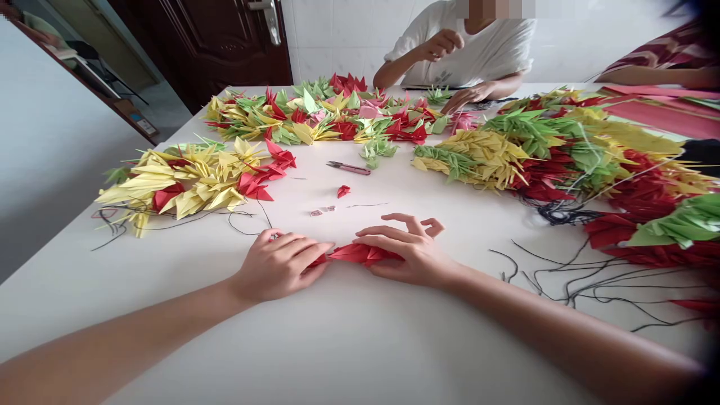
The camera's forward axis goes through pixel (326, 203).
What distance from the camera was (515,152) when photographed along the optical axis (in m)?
0.292

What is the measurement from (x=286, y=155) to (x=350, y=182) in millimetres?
170

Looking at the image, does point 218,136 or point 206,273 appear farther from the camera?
point 218,136

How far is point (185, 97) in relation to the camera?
146.9 cm

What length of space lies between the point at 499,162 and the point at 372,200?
0.751 feet

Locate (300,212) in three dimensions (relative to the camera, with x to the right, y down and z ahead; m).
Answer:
(-0.047, 0.023, 0.324)

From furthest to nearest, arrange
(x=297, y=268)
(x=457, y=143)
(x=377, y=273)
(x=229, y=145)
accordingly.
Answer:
(x=229, y=145), (x=457, y=143), (x=377, y=273), (x=297, y=268)

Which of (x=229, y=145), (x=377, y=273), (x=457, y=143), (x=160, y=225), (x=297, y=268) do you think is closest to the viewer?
(x=297, y=268)

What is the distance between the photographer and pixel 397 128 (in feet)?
1.541

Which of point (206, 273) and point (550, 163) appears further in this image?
point (550, 163)

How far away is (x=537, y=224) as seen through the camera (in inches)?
12.13

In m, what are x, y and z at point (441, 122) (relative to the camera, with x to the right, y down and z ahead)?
(0.321, -0.300, 0.497)

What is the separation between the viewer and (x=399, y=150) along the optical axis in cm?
44.9

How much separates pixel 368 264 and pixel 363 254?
1.6cm

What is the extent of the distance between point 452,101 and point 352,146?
1.185 ft

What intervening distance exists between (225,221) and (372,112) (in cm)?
52.0

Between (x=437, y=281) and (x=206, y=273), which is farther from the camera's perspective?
(x=206, y=273)

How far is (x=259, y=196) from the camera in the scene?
351mm

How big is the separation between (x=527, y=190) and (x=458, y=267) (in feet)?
0.934

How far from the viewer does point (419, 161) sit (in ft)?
1.273

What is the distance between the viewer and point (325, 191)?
361mm

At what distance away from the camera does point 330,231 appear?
0.287 m

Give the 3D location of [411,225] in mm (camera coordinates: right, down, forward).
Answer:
(113, 39, 237)
